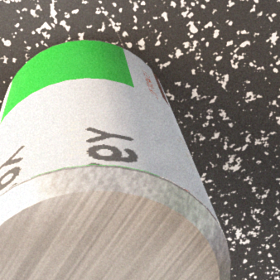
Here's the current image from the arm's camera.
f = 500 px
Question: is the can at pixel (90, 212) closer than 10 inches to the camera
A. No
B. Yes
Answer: B. Yes

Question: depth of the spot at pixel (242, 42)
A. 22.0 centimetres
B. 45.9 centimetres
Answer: A. 22.0 centimetres

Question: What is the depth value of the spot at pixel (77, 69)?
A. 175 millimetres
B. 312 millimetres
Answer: A. 175 millimetres

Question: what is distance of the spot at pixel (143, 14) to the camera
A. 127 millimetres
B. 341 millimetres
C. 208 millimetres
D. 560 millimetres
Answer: C. 208 millimetres

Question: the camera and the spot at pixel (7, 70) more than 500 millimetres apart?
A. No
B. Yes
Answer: A. No

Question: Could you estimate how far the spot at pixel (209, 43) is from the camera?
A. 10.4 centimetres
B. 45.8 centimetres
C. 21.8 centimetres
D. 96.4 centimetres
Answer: C. 21.8 centimetres

